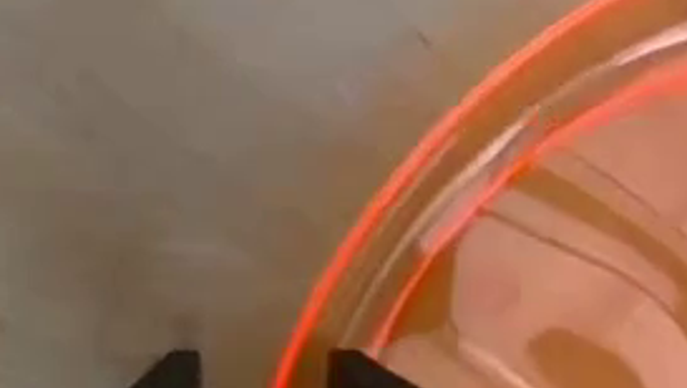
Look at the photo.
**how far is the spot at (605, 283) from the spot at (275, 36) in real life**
Approximately 2.2 inches.

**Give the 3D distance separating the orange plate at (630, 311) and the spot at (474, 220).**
The distance is about 1.1 inches.

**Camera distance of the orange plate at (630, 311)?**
Around 4.8 inches.

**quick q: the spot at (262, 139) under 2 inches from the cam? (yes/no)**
No.

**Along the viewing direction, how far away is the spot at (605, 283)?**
4.7 inches, roughly.

